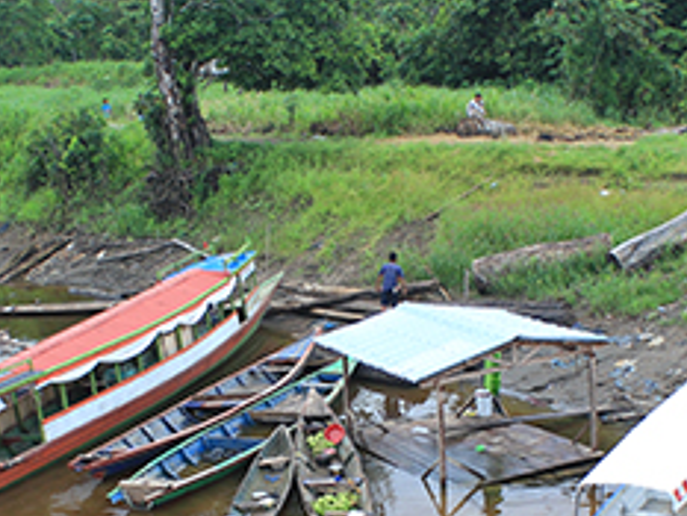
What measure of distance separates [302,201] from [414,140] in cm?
412

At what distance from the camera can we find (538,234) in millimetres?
23335

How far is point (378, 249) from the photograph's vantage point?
85.1 feet

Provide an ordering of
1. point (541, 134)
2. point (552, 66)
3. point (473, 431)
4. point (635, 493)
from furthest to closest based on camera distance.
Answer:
point (552, 66) → point (541, 134) → point (473, 431) → point (635, 493)

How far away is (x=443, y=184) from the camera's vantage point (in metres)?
27.2

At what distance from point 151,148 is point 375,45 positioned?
7.66m

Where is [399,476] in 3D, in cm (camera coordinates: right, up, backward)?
(83, -326, -1554)

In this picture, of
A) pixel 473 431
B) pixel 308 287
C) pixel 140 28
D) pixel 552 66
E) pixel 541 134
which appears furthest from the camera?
pixel 140 28

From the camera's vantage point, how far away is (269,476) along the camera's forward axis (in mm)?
14567

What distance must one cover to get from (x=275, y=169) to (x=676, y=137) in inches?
430

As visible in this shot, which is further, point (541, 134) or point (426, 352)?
point (541, 134)

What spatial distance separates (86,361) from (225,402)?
2549 mm

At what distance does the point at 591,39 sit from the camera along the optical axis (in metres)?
33.3

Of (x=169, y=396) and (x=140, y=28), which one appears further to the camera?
(x=140, y=28)

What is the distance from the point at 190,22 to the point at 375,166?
6385mm

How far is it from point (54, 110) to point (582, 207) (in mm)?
22049

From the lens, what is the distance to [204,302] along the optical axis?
63.5ft

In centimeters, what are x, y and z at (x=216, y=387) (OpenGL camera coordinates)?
(-222, -228, -1832)

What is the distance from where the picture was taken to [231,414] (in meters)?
16.5

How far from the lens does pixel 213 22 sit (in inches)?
1165

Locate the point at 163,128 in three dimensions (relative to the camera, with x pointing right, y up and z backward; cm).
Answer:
(-537, 378, -3210)

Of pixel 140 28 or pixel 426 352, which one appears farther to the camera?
pixel 140 28

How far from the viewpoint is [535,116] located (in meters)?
31.9
